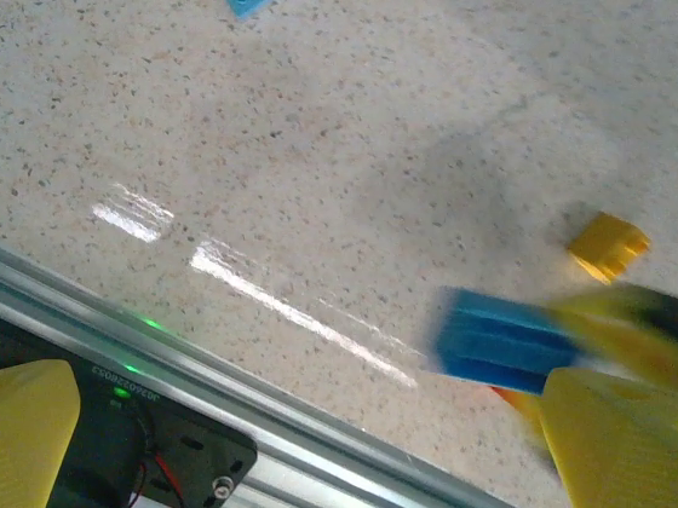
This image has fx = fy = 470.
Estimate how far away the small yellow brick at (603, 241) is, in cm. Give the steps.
True size ≈ 3.3 cm
Opposite edges: (586, 224), (627, 265)
Apparent size = sqrt((627 - 586)^2 + (265 - 224)^2) = 58 px
Distance = focal length * true size / apparent size = 470 * 3.3 / 58 = 26.7 cm
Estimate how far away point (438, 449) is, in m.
0.332
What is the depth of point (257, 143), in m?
0.257
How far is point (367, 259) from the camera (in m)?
0.283
